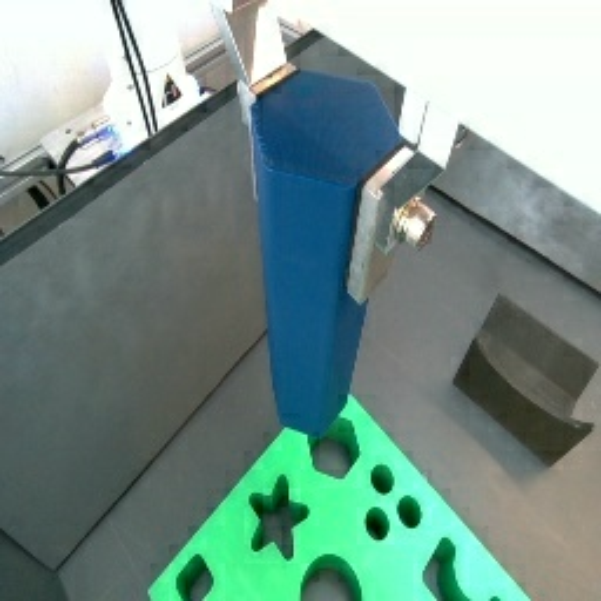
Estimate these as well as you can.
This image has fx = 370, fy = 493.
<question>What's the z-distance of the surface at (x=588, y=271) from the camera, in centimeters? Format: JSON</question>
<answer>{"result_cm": 50}</answer>
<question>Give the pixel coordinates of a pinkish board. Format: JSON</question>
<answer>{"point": null}</answer>
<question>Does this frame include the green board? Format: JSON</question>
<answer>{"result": true}</answer>
